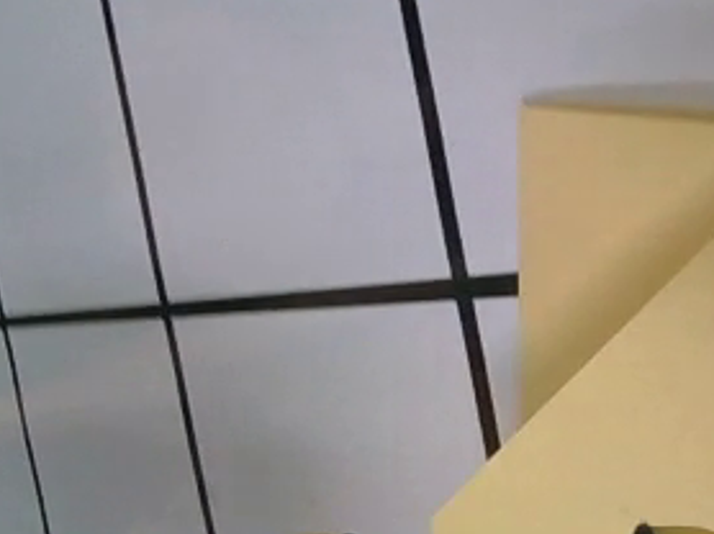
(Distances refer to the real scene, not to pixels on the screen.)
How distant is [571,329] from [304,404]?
7.5 centimetres

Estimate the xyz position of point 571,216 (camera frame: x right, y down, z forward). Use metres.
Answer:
(0.032, -0.008, 0.150)

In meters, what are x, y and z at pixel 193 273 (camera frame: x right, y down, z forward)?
(-0.036, 0.001, 0.235)

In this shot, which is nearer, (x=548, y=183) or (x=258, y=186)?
(x=548, y=183)

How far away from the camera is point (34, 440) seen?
325mm

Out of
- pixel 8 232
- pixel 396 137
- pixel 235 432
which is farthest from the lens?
pixel 8 232

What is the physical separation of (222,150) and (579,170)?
0.305 feet

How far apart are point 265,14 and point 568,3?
7.3 cm

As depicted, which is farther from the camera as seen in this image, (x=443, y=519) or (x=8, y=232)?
(x=8, y=232)

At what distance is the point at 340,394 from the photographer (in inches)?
7.97

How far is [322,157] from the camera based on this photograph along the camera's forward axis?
19.2 centimetres

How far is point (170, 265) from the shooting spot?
0.242 m

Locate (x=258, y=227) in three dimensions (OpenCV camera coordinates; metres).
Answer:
(-0.020, -0.008, 0.212)

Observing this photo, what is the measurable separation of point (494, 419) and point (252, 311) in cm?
6.8

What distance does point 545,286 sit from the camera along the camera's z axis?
15.6cm

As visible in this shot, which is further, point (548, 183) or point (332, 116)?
point (332, 116)

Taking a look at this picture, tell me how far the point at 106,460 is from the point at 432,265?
0.489 ft

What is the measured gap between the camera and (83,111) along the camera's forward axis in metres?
0.261

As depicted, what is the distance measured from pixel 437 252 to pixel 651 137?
0.048 m

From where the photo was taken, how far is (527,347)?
6.36 inches

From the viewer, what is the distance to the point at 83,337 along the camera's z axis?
28.5 cm

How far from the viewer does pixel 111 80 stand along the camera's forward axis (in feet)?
0.810

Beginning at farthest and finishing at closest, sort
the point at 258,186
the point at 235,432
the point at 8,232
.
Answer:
the point at 8,232, the point at 235,432, the point at 258,186
